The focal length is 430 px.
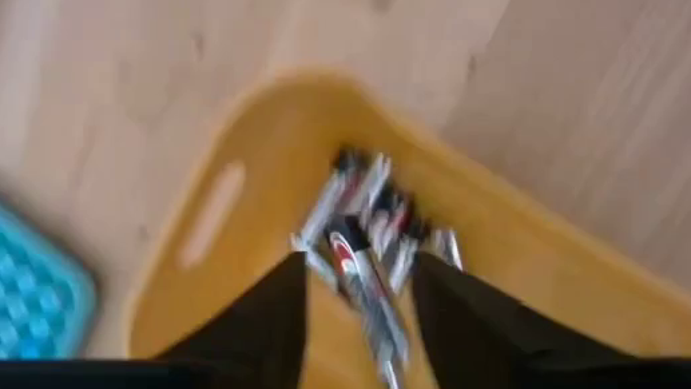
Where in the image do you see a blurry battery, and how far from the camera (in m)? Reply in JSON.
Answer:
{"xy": [369, 294], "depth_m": 0.192}

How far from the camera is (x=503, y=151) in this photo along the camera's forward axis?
0.622ft

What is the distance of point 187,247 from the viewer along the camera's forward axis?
155 millimetres

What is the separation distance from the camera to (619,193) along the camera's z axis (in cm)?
18.0

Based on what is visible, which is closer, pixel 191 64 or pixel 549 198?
pixel 549 198

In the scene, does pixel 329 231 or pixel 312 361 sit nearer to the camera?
pixel 329 231

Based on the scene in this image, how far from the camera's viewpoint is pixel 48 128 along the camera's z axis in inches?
9.87

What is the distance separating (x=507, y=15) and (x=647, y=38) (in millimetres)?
53

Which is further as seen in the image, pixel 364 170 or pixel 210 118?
pixel 210 118

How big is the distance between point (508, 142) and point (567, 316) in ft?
0.246

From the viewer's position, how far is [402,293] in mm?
190

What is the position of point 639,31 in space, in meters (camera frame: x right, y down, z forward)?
(0.114, -0.063, 0.174)

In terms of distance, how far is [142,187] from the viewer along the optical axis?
9.35 inches

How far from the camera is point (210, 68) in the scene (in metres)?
0.221

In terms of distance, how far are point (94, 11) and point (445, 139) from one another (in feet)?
0.673

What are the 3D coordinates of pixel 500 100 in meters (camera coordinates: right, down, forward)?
(0.066, -0.040, 0.188)

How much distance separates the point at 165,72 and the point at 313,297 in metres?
0.142

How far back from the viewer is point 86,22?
23.7 centimetres
